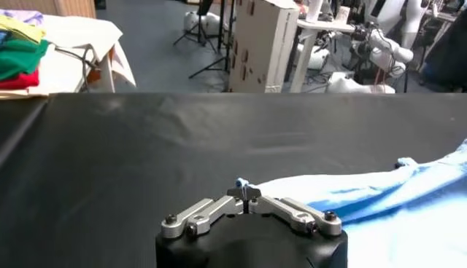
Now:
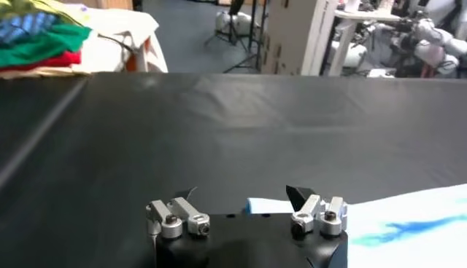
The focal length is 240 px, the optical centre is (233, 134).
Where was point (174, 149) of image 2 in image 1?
[140, 178]
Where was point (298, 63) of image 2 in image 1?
[264, 70]
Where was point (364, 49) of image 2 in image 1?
[327, 52]
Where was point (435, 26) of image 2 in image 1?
[385, 36]
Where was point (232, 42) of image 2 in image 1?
[201, 43]
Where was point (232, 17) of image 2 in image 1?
[201, 17]
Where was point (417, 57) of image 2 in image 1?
[371, 62]
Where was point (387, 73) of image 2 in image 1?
[346, 77]
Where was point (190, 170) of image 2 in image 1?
[156, 199]
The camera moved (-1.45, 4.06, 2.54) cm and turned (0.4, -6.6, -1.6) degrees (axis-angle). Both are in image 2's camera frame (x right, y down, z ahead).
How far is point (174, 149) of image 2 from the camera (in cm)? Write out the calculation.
Same point in image 1: (140, 178)
Lens distortion: small
Corrected for the turn = (140, 178) rotated by (-0.4, 6.6, 1.6) degrees = (169, 176)
Disparity in y = 176 − 149 = 27 px
Pixels from centre = 176 − 134 = 42 px
Depth = (focal length × move down − pixels from centre × move ahead) ÷ disparity = (240 × 4.06 − 42 × 2.54) ÷ 27 = (974.4 − 106.68) ÷ 27 = 867.72 ÷ 27 = 32.1 cm
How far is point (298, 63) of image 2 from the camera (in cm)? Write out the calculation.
Same point in image 1: (264, 70)
Lens distortion: small
Corrected for the turn = (264, 70) rotated by (-0.4, 6.6, 1.6) degrees = (294, 72)
Disparity in y = 72 − 63 = 9 px, too small to triangulate
Depth ≈ 134.4 cm
